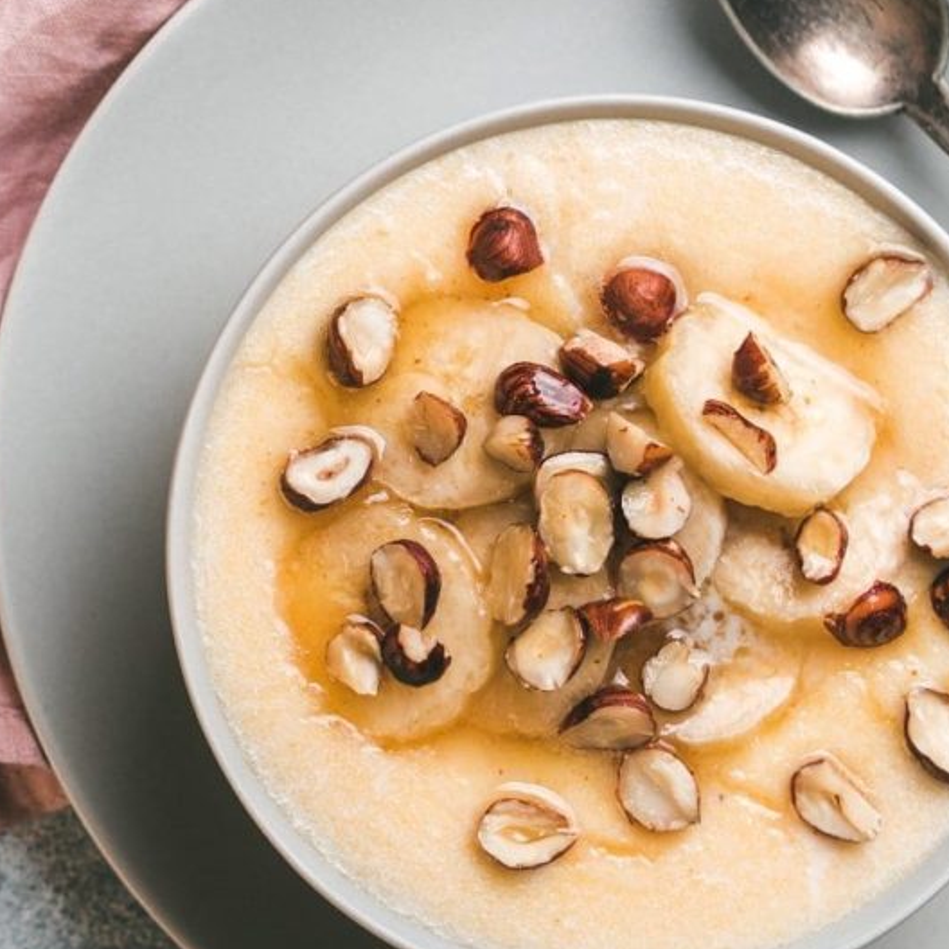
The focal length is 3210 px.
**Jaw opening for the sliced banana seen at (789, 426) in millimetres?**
36

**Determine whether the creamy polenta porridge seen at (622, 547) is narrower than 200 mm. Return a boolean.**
True

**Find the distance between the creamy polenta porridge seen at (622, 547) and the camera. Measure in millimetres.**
499

